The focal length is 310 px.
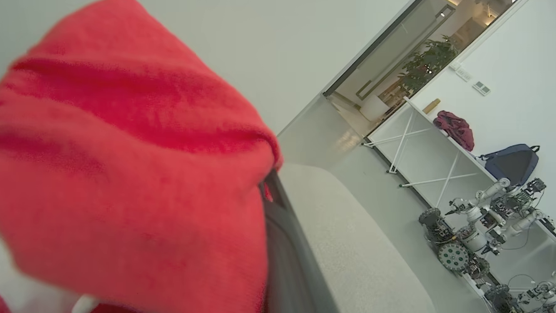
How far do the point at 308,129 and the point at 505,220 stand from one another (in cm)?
181.0

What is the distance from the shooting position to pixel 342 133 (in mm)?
3695

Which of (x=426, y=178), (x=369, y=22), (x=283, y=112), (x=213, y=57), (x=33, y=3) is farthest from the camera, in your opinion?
(x=426, y=178)

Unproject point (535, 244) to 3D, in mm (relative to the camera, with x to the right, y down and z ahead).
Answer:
(2291, 782, 3040)

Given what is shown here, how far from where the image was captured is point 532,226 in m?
3.055

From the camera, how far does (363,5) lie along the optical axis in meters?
0.878

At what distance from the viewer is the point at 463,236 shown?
2687 mm

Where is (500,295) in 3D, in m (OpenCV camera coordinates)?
(1.802, 1.125, 2.762)

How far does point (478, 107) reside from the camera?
3.446 meters

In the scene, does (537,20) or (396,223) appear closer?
(396,223)

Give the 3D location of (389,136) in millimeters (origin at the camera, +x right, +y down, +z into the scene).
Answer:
(1344, -253, 3919)

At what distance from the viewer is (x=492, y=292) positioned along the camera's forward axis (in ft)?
9.278

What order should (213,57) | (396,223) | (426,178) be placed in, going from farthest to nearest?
(426,178) → (396,223) → (213,57)

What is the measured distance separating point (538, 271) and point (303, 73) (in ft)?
10.687

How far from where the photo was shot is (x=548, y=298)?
2.552m

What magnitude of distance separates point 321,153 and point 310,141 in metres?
0.138

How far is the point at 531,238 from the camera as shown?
3.050 metres

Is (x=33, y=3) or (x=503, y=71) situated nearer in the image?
(x=33, y=3)

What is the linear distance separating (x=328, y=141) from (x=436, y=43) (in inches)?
86.90

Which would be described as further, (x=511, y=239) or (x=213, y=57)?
(x=511, y=239)

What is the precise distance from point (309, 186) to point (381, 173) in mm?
3021

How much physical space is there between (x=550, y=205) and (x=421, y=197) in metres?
1.073

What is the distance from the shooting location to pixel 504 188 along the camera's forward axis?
110.01 inches
